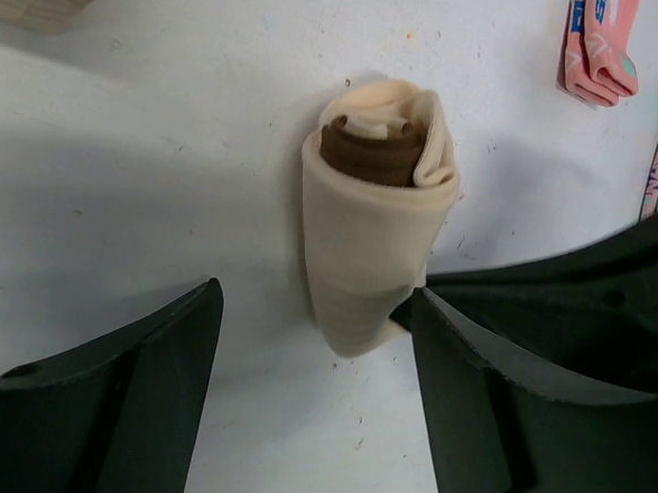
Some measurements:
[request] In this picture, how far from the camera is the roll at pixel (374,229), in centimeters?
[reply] approx. 13.8 cm
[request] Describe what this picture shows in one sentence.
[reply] Dark gripper fingers reach around a rolled-up cream and brown piece of fabric on a white surface, with folded pink patterned fabric at the top right.
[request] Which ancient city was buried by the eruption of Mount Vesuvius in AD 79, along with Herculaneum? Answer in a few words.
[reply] Pompeii
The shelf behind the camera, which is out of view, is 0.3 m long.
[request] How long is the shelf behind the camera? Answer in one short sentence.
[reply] The shelf is 0.3 m long.
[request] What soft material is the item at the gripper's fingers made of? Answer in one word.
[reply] Fabric
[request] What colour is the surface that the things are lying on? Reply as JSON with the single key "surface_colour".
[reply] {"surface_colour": "white"}
